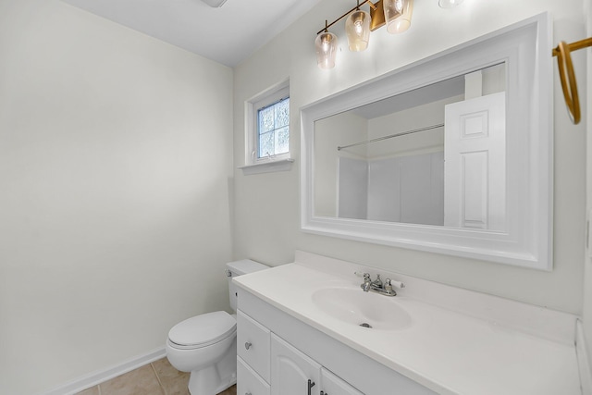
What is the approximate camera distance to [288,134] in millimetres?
1879

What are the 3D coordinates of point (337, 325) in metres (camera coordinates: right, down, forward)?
(0.14, 0.43, 0.82)

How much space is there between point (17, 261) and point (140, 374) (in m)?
1.07

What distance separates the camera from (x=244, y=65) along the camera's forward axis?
2.16 metres

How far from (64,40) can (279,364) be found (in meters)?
2.26

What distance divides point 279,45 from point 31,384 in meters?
2.66

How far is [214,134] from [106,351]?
71.3 inches

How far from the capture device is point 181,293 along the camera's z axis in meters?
2.01

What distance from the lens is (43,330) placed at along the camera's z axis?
149 centimetres

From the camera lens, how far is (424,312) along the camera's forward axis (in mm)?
923

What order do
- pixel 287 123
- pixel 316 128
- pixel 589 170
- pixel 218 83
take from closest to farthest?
1. pixel 589 170
2. pixel 316 128
3. pixel 287 123
4. pixel 218 83

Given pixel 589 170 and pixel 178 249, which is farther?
pixel 178 249

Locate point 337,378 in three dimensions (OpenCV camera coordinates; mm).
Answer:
(134, 591, 794)

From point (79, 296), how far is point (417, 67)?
2.35 meters

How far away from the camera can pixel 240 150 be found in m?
2.22

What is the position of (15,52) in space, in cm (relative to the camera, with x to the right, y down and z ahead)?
(-163, -84, 142)

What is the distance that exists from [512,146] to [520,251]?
1.14 ft

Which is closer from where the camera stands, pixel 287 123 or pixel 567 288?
pixel 567 288

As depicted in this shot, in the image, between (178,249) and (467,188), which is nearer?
(467,188)

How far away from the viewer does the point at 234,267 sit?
189 cm

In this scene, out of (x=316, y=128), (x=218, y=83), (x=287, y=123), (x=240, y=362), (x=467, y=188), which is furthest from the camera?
(x=218, y=83)

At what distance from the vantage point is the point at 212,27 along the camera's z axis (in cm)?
175

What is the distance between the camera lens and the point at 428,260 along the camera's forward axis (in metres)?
1.02
